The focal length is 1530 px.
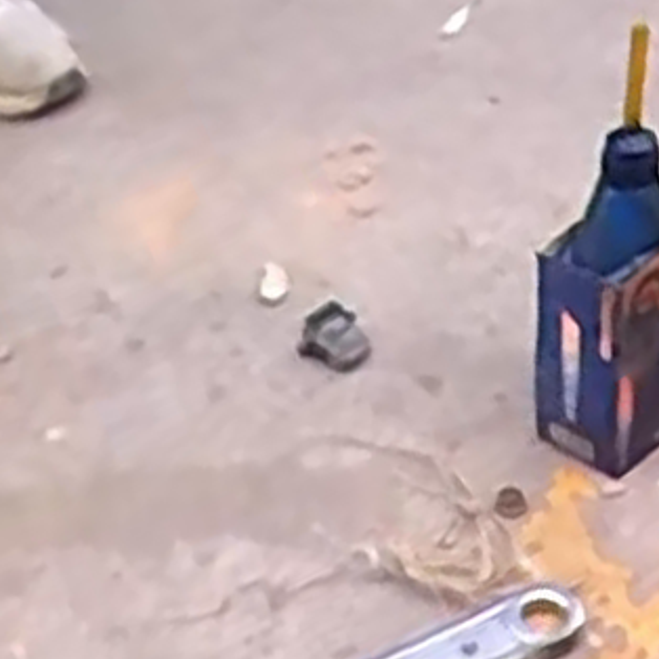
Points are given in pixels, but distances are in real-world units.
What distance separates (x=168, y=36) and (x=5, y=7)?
134mm

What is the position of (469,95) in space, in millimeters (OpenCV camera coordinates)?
(110, -184, 1207)

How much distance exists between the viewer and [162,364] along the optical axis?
37.44 inches

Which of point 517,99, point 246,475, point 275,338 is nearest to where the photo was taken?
point 246,475

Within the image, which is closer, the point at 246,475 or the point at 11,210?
the point at 246,475

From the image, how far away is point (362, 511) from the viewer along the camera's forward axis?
82.4 centimetres

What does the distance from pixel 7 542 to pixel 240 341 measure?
0.641 feet

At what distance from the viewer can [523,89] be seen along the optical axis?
1.219 meters

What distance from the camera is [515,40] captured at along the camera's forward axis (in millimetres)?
1284

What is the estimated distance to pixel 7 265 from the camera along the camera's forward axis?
1.049 meters

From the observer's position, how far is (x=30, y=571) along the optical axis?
825 mm

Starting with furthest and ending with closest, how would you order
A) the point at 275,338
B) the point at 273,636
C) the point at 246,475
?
the point at 275,338 → the point at 246,475 → the point at 273,636

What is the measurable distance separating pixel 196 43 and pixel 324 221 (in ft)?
0.993

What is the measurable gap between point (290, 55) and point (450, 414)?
1.632ft

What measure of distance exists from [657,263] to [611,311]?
0.112 feet

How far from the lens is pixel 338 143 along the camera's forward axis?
1.148 meters

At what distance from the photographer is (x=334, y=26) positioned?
1.328 metres

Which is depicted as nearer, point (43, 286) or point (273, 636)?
point (273, 636)

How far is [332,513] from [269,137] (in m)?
0.426

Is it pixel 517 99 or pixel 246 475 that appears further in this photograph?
pixel 517 99

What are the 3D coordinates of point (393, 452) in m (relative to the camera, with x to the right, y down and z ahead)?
(0.036, 0.070, 0.866)

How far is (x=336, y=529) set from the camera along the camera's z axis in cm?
81.4

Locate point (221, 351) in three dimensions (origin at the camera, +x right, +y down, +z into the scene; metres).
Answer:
(-0.066, 0.014, 0.947)
